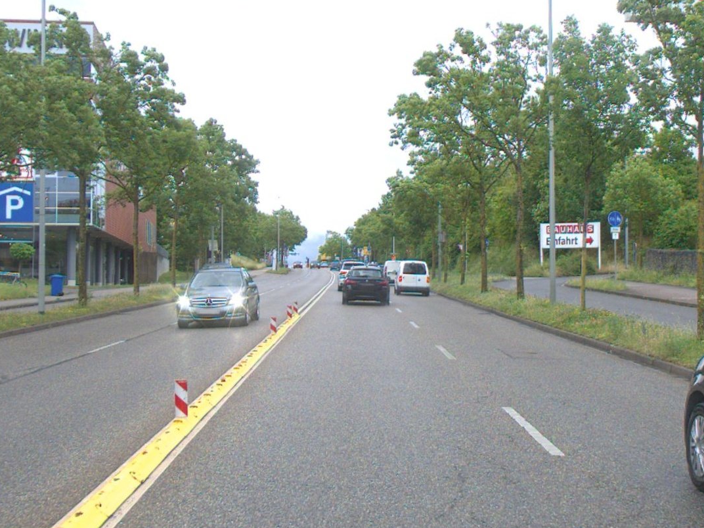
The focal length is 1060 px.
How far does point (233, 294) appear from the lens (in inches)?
1074

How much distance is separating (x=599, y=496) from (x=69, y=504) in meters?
3.47

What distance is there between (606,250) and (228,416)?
67.9 meters

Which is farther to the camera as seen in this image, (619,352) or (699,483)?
(619,352)

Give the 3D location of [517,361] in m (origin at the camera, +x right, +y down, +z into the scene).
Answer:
(2.74, 1.54, 17.50)

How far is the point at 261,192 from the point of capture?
6690 centimetres

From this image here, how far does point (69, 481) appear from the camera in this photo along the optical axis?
24.8ft

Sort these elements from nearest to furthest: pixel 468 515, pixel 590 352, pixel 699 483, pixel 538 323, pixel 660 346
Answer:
pixel 468 515
pixel 699 483
pixel 660 346
pixel 590 352
pixel 538 323

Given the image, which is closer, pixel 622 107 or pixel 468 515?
pixel 468 515

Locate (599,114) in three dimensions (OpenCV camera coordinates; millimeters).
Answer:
(6006, -3459, 25644)

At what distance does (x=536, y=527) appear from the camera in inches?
250

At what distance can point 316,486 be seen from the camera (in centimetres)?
736

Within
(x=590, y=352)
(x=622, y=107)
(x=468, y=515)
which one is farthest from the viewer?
(x=622, y=107)

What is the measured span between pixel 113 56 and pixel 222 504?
3345 cm

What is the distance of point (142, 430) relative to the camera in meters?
9.72

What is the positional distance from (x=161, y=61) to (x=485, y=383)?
25.1 metres

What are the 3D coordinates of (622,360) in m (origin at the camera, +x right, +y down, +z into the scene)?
(4.68, 1.59, 18.24)

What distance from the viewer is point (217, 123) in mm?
65034

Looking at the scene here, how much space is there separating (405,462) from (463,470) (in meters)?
0.53

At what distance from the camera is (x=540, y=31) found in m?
36.4

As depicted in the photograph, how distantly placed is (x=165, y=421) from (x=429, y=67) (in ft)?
89.7

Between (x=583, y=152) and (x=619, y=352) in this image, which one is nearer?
(x=619, y=352)

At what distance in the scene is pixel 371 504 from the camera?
6991 mm
